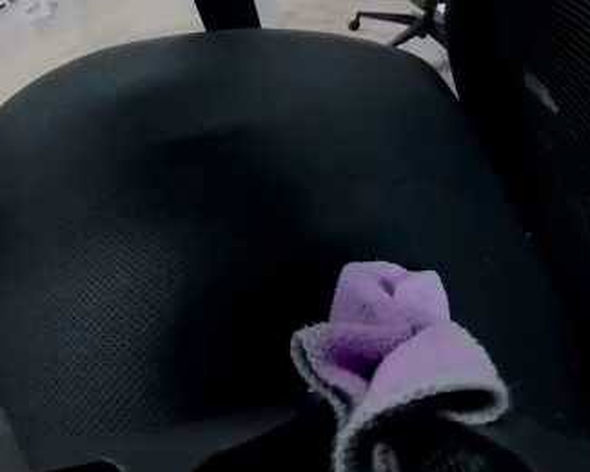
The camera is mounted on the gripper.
Weighing the point at <456, 160> against the point at <200, 256> for camera distance, the nearer is the point at <200, 256>.
The point at <344, 95> sits deeper in the scene than the point at <371, 434>, by 0.107 m.
Measured from the camera, the point at <273, 425> is 0.067 m away.
The direct distance between the point at <200, 256> and the point at <400, 389> works out to 0.101 m.
In the real scene, the point at <273, 425> and the point at <344, 95> are separated by 0.189 m, point to point.
The range from the camera to the point at <400, 389> is 0.065 m.
Measured point to point, the point at <456, 160> and the point at <177, 420> are 0.217 m apart.
